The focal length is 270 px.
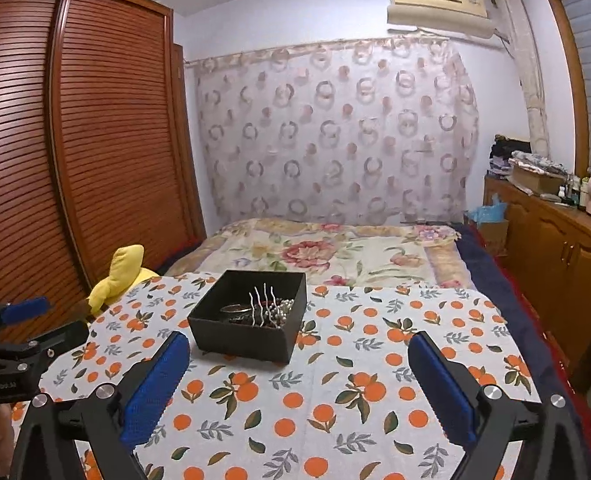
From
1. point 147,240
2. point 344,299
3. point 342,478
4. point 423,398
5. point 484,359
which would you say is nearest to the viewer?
point 342,478

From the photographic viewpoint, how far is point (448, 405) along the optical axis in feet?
0.213

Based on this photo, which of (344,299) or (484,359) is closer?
(484,359)

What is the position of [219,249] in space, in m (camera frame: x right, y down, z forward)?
(-0.367, 0.043, 1.262)

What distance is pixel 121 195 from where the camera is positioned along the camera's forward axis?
3.044 ft

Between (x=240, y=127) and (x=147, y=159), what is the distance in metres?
1.200

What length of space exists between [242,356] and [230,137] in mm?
2173

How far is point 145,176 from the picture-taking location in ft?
3.500

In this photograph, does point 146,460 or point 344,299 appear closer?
point 146,460

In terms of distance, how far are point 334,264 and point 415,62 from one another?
68.91 inches

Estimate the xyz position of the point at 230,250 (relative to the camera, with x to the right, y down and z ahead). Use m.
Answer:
(-0.304, 0.049, 1.249)

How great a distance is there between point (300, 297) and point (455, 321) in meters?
0.230

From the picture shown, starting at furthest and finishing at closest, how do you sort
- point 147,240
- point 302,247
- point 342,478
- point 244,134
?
point 244,134
point 302,247
point 147,240
point 342,478

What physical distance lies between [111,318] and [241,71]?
219.1 centimetres

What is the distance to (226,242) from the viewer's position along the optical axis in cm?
133.7

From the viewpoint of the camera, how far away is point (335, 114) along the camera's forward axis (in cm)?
193.3

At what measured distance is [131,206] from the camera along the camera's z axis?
986 millimetres

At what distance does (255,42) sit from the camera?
1.822 m

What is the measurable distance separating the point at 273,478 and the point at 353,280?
2.836 ft

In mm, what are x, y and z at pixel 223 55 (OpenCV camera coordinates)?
(-624, -1618, 1892)

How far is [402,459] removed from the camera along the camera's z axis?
165 mm

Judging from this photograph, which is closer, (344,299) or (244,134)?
(344,299)

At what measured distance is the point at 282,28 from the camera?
1735 millimetres
